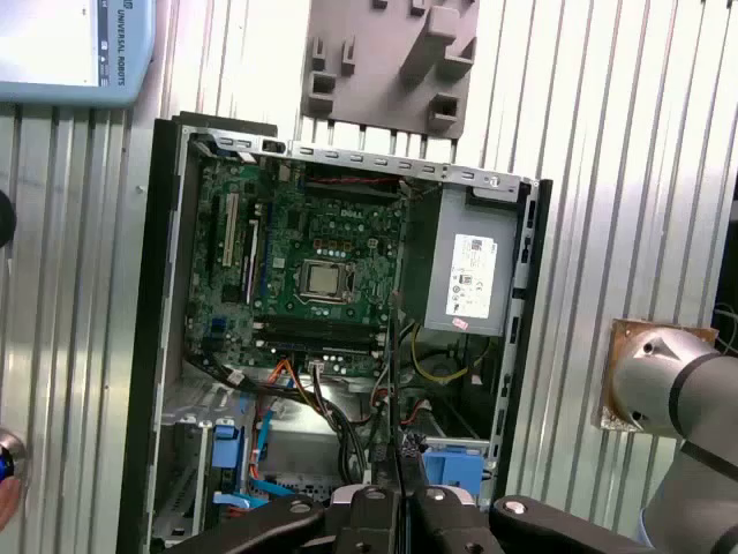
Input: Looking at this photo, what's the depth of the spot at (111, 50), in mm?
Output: roughly 375 millimeters
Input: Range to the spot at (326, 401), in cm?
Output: roughly 52.5 centimeters
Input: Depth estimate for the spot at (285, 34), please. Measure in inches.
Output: roughly 15.5 inches
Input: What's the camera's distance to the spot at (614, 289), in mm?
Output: roughly 420 millimeters
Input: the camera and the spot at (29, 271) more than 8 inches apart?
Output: yes
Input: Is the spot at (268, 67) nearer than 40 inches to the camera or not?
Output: yes
